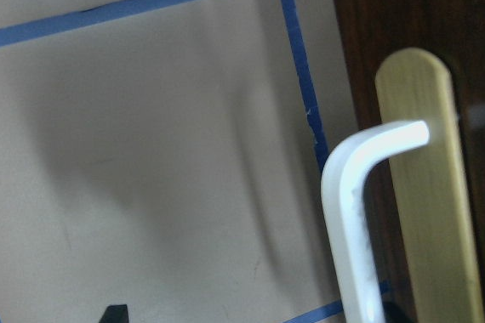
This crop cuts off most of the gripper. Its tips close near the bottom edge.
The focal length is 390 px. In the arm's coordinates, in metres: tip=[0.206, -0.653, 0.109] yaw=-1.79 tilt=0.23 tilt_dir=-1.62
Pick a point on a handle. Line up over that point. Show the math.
Handle: pixel (350, 245)
Where the gripper would land: (198, 242)
Gap right in the picture ≈ 0.034 m
Gap up in the picture ≈ 0.029 m
Picture right, in the arm's axes = (cos(yaw), sin(yaw)) = (cos(-1.79), sin(-1.79)) = (-0.217, -0.976)
Picture up, in the arm's axes = (-sin(yaw), cos(yaw)) = (0.976, -0.217)
Move = gap right × picture right + gap up × picture up = 0.034 × (-0.217, -0.976) + 0.029 × (0.976, -0.217) = (0.021, -0.039) m
New position = tip + move = (0.206, -0.653) + (0.021, -0.039) = (0.227, -0.692) m
Distance to move = √(0.021² + (-0.039)²) = 0.044 m
Lined up before the move (within 0.02 m)? 0.044 ≥ 0.02, so no
